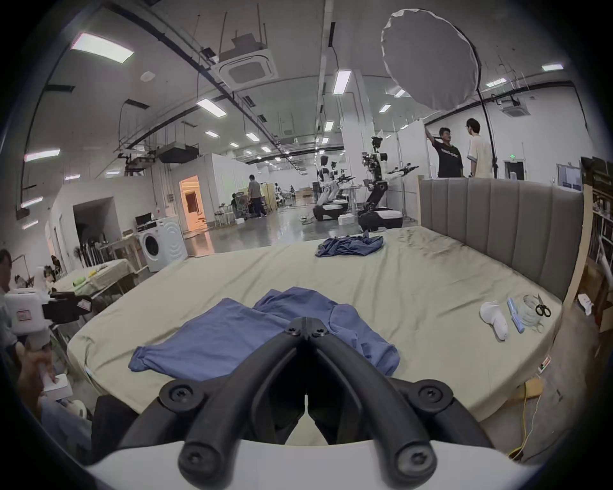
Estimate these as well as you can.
How much further from the camera does the spot at pixel <294, 115> appear to be than the spot at pixel <256, 241>?
a. 13.60 metres
b. 6.76 metres
c. 3.36 metres
c.
How much further from the camera does the spot at pixel <356, 107> appear to be than the spot at pixel <154, 271>?
a. 5.51 metres
b. 1.28 metres
c. 2.66 metres
c.
Range to the spot at pixel <375, 259>?
a. 1.66 metres
b. 0.78 metres
c. 0.37 metres
b.
Measure the straight-line distance from the spot at pixel <460, 250> to the spot at pixel <331, 248>.
a. 0.39 metres
b. 1.16 metres
c. 0.67 metres
d. 0.23 metres
c.
What is the depth value of the spot at pixel <331, 248>?
a. 0.93 metres
b. 0.65 metres
a.
